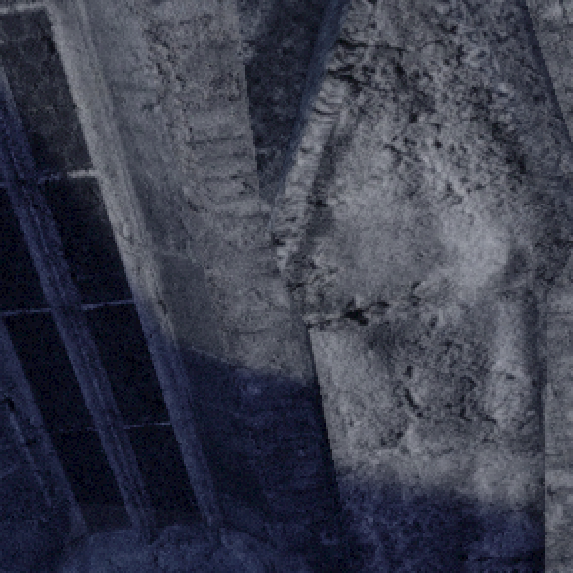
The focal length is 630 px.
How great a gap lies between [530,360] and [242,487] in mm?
2098

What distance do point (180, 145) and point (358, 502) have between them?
1.45m

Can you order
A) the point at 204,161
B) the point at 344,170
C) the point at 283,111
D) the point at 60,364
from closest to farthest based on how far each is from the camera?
the point at 344,170, the point at 283,111, the point at 204,161, the point at 60,364

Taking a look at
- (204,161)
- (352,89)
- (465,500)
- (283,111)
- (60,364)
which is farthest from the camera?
(60,364)

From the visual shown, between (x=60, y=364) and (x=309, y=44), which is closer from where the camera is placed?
(x=309, y=44)

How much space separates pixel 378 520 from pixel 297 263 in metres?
0.71

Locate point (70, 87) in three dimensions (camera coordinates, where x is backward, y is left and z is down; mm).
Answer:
(-2551, 805, -761)

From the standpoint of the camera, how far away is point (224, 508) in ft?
11.0

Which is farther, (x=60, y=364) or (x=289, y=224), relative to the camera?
(x=60, y=364)

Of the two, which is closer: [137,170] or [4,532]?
[137,170]

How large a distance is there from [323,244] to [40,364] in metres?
2.30

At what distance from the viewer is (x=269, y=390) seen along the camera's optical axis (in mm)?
2784

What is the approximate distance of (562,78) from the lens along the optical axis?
2.18m

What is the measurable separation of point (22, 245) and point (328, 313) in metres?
1.98

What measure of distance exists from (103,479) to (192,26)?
229 cm

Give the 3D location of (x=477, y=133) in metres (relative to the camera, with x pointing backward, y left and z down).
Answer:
(-1.11, -0.35, -0.28)

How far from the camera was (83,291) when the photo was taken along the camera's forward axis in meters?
2.91

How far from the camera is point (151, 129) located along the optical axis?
2400mm

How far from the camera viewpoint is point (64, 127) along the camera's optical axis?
2618 millimetres

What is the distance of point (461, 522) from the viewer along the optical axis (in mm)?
1519

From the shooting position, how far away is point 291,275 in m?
1.22

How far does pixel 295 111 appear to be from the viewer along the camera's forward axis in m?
1.28

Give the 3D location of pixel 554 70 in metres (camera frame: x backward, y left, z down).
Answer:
(-2.17, -0.98, -0.79)
